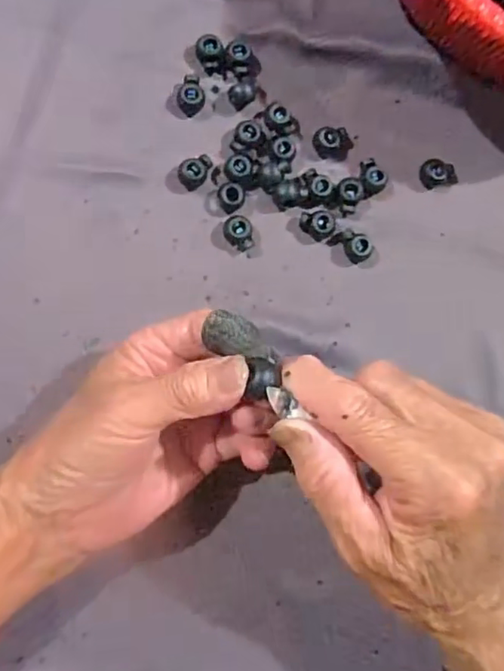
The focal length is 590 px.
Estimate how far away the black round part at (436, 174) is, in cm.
34.3
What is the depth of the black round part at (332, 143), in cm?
33.5
